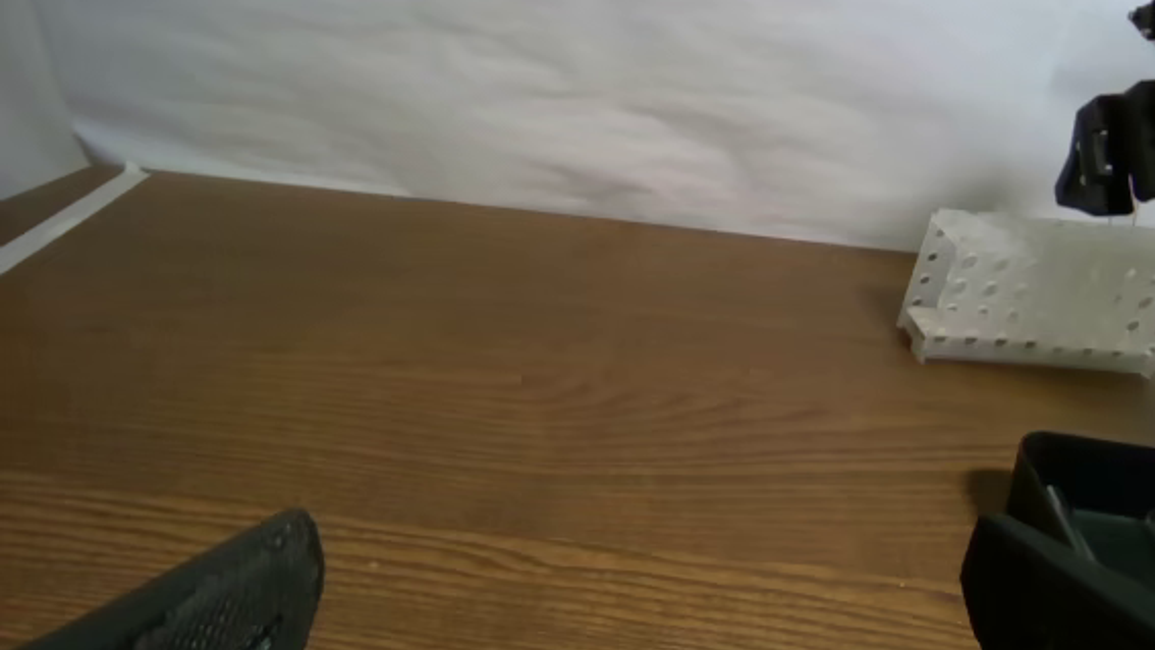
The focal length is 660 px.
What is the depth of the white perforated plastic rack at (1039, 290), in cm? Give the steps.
True size ≈ 10.2 cm
Edge pixels: (1053, 366), (1065, 222)
Size in the image = sqrt((1065 - 1053)^2 + (366 - 222)^2) = 144 px
Depth = focal length * true size / size in the image = 660 * 10.2 / 144 = 46.7 cm
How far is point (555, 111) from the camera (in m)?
0.582
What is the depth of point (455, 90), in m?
0.578
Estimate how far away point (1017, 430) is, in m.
0.406
